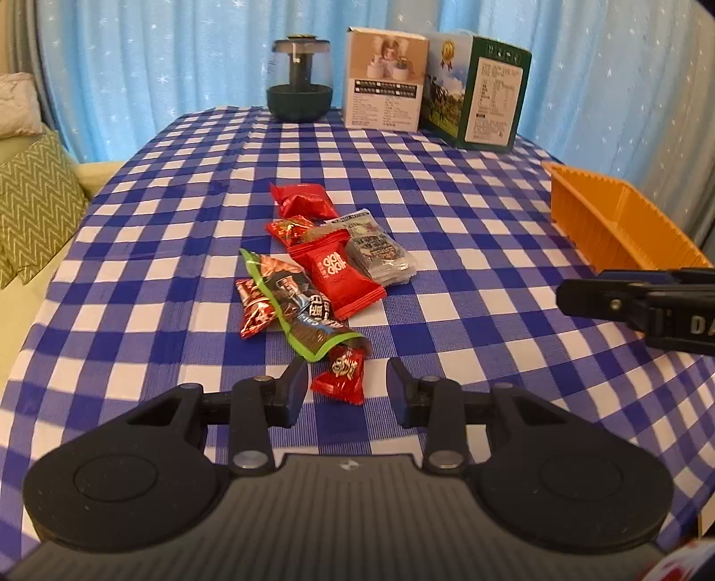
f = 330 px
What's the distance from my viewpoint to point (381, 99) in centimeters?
52.3 cm

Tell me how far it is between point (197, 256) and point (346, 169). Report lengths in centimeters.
22.4 cm

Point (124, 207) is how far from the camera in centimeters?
32.0 cm

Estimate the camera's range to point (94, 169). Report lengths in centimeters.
84.8 cm

